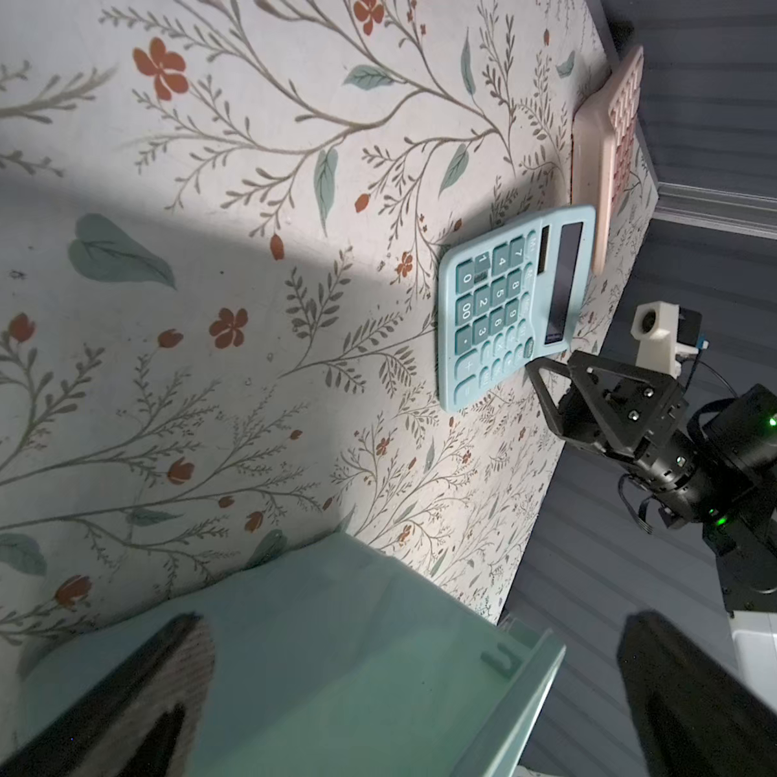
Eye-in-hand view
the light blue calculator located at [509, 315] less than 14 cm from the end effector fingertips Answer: Nope.
